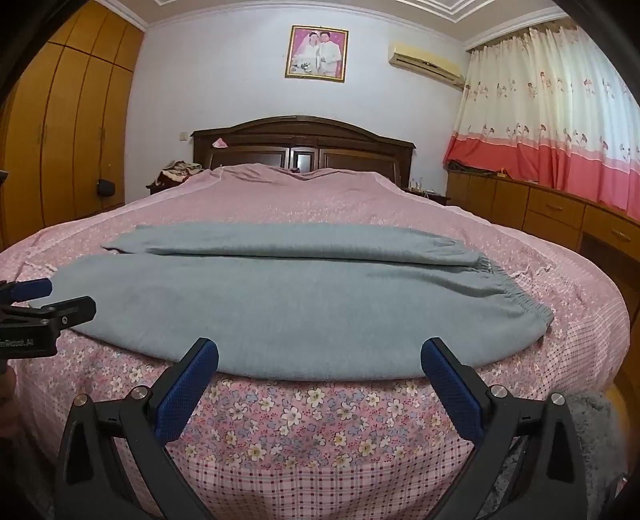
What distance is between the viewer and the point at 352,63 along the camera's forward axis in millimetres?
2088

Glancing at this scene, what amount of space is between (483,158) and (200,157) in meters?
3.02

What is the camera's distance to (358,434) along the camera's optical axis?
0.585 ft

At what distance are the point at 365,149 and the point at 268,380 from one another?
2.83 metres

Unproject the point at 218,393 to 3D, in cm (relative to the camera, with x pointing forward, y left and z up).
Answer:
(19.1, 9.3, -11.3)

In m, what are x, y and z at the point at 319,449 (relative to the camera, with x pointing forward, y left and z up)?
(0.170, 0.001, -0.154)

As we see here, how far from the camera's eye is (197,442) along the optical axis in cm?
15.6

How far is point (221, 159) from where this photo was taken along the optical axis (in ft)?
7.04

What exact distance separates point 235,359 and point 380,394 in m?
0.14

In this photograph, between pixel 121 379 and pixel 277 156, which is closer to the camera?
pixel 121 379

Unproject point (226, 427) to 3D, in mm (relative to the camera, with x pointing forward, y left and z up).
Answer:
(171, 82, -136)

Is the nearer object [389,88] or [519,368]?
[519,368]

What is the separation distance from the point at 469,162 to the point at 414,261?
2.75m

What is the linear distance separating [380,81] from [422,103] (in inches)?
24.66

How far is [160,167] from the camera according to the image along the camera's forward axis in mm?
2064

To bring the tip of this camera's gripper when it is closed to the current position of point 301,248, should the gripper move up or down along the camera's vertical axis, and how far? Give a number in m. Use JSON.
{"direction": "up", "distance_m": 0.074}

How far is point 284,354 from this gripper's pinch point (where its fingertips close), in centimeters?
10.7

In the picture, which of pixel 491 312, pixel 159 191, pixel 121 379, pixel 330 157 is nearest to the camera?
pixel 121 379

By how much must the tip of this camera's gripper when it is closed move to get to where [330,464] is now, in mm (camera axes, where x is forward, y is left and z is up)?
(33, -7, -129)

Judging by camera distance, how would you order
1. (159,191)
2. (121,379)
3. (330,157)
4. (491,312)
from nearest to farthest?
(121,379) → (491,312) → (159,191) → (330,157)

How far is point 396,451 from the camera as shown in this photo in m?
0.17

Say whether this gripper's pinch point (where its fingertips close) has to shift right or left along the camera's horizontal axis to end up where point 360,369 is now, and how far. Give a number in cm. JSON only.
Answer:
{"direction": "right", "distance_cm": 3.6}

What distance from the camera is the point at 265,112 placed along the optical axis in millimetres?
2177

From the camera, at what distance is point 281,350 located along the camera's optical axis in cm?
22.4

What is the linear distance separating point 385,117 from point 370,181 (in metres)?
1.10

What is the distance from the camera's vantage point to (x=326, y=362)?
8.52 inches
